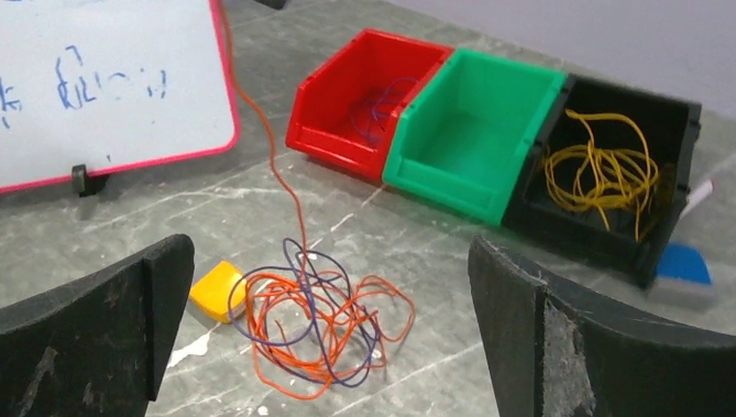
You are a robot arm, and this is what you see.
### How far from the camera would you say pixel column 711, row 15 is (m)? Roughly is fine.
Roughly 0.51 metres.

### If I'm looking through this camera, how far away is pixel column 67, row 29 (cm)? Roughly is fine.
I'd estimate 47 centimetres.

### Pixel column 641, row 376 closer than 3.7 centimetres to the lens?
no

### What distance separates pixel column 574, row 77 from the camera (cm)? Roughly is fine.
Looks like 48 centimetres.

